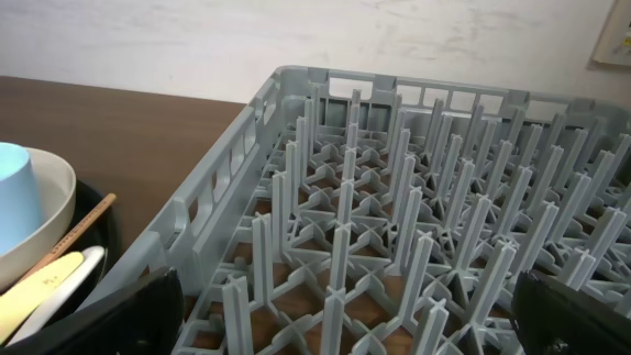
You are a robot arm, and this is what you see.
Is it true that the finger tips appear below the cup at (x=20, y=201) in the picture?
yes
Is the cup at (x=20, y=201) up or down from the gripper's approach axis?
down
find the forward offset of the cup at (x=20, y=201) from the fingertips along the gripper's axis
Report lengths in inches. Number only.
6.0
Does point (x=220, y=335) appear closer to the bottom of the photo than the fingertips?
yes
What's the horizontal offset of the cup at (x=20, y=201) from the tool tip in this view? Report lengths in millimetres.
left 245
